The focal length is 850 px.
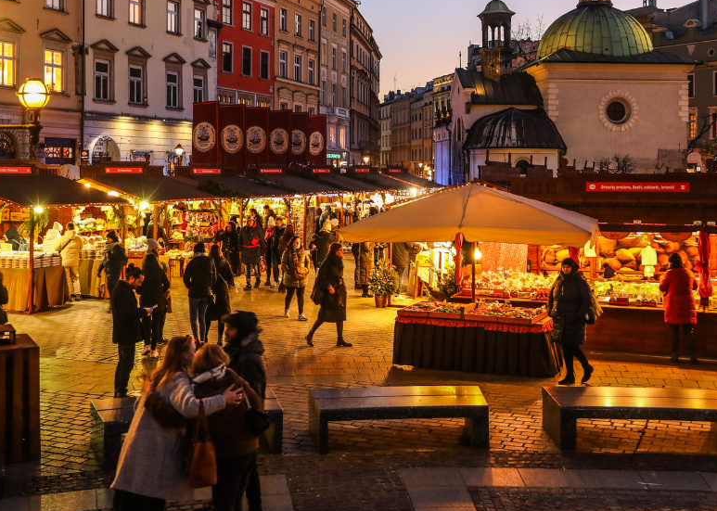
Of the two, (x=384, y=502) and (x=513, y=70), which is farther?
(x=513, y=70)

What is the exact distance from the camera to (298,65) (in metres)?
53.1

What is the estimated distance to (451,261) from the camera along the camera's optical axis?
17725 mm

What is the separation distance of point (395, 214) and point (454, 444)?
14.7 ft

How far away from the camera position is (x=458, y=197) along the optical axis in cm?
1225

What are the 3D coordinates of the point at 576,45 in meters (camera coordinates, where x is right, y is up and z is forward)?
(13.18, 12.69, 50.57)

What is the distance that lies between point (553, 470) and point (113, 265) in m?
9.70

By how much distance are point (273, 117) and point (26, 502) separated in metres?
23.9

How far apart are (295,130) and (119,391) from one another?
21154 millimetres

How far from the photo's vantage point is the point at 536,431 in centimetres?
911

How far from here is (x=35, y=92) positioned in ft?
29.7

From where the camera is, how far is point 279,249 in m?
21.8

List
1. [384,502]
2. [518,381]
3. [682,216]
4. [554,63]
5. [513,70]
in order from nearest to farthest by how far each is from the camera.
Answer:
[384,502], [518,381], [682,216], [554,63], [513,70]

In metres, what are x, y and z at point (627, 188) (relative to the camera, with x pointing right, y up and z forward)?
(4.68, 1.16, 14.56)

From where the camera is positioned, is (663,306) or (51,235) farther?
(51,235)

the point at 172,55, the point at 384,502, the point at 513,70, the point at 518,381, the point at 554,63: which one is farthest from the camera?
the point at 513,70

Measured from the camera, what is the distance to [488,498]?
23.5 ft

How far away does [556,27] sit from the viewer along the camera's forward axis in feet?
171

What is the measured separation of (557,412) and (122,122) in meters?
29.4

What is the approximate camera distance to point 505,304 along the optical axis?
41.6 feet

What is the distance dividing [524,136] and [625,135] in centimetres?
668

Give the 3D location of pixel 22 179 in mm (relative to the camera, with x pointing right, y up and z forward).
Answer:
(-6941, 1586, 18145)

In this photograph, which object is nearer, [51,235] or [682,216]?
[682,216]
